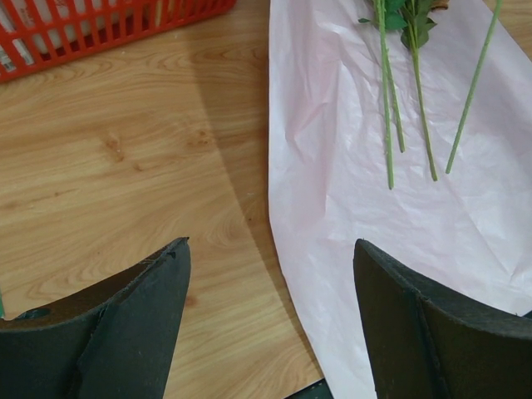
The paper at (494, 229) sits 16 in from the gripper's fingertips.
